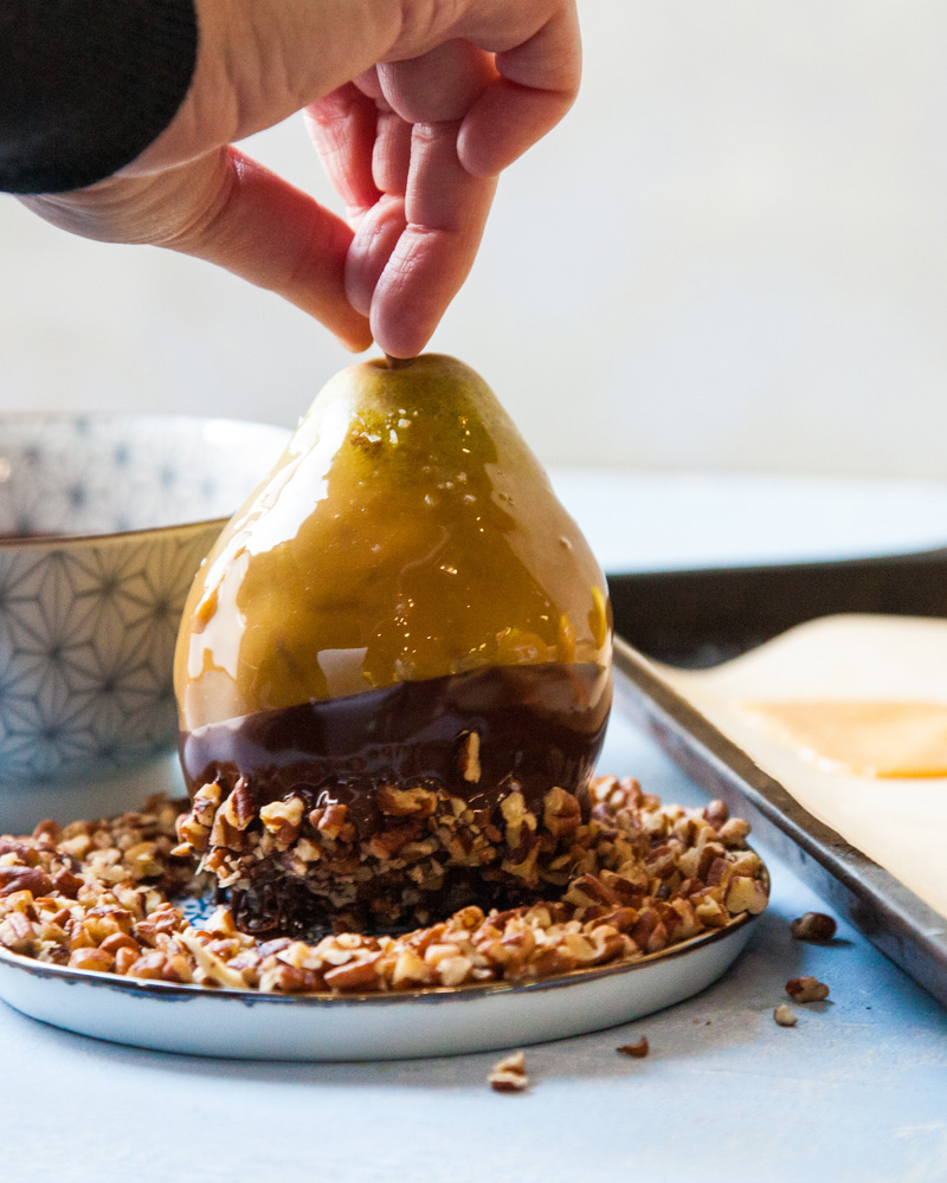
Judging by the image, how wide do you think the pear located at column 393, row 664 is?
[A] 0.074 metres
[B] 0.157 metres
A
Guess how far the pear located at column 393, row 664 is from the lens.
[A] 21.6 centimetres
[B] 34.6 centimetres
B
